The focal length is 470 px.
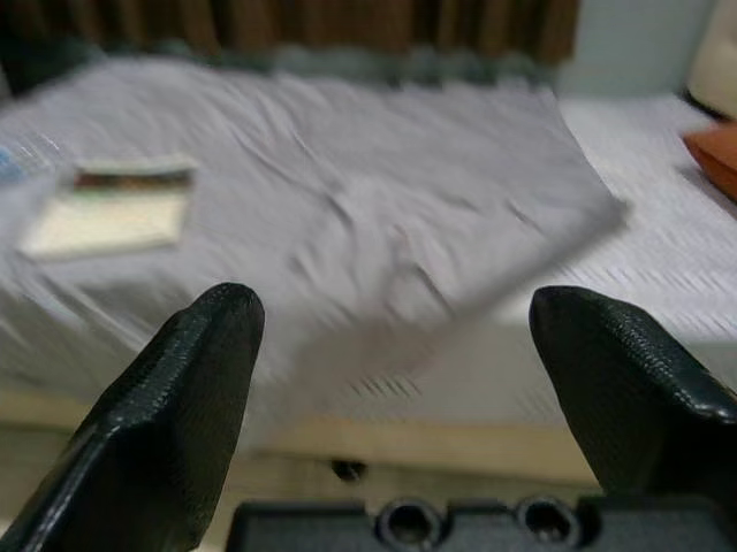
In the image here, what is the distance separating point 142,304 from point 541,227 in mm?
532

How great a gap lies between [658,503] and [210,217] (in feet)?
2.37

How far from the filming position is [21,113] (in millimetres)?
1067

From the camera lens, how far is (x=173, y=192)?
77.5 cm

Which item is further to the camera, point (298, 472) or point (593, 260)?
point (298, 472)

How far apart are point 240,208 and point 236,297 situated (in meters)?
0.68

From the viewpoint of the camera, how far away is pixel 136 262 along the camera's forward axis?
0.62 metres

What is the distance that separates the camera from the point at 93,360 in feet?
2.00

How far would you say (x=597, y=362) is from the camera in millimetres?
77

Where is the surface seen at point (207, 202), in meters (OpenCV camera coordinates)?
(-0.257, -0.111, 0.753)

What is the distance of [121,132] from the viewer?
3.221 ft

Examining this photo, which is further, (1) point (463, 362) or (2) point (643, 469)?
(1) point (463, 362)

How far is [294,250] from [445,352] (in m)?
0.24

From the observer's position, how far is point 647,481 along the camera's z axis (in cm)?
6.6

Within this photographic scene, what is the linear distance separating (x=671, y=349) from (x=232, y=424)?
2.80 inches

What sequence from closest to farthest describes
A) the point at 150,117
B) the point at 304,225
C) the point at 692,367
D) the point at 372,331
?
the point at 692,367, the point at 372,331, the point at 304,225, the point at 150,117

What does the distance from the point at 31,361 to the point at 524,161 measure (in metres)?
0.86

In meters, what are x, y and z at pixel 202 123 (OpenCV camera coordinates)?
(-0.368, -0.330, 1.041)

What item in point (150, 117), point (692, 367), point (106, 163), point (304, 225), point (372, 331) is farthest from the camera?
point (150, 117)

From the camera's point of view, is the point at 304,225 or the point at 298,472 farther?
the point at 298,472

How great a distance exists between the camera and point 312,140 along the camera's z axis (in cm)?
98.2

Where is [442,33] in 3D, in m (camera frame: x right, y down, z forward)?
(0.188, -0.605, 1.190)

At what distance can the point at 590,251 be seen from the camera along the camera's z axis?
66.3 centimetres
